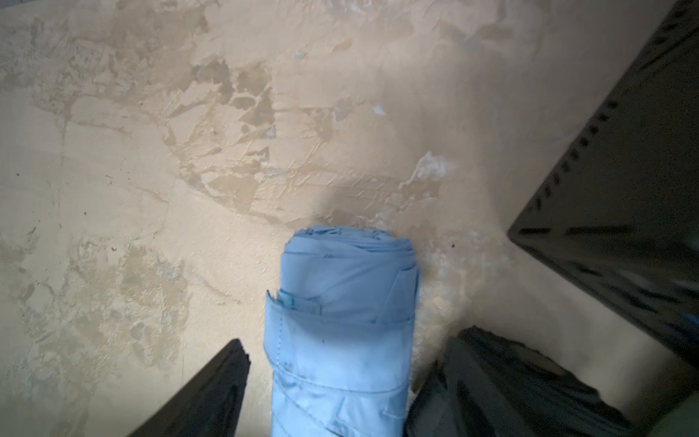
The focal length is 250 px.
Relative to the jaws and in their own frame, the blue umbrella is 0.003 m left, 0.002 m up and 0.019 m forward.
